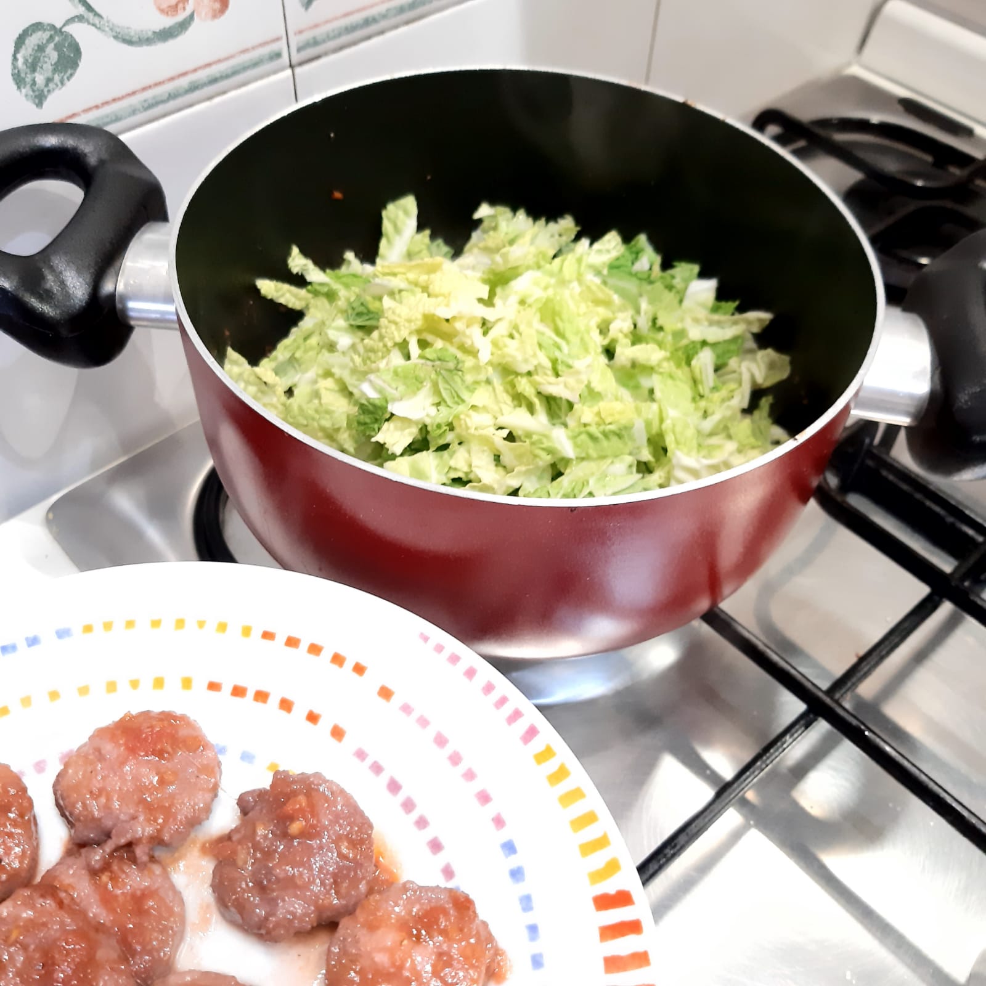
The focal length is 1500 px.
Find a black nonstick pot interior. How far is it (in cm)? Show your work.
Pixel: (541, 177)
Endpoints: (211, 172), (857, 236)
Size in pixels = sqrt((857 - 211)^2 + (236 - 172)^2) = 649 px
Physical size ≈ 24.2 cm
Depth = focal length * physical size / size in pixels = 1500 * 24.2 / 649 = 55.9 cm
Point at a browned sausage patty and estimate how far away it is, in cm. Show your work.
Pixel: (293, 857)
Endpoints: (236, 922), (348, 794)
Size in pixels = sqrt((348 - 236)^2 + (922 - 794)^2) = 170 px
Physical size ≈ 4.8 cm
Depth = focal length * physical size / size in pixels = 1500 * 4.8 / 170 = 42.4 cm
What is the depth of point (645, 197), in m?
0.589
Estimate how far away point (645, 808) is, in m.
0.494
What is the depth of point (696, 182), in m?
0.568
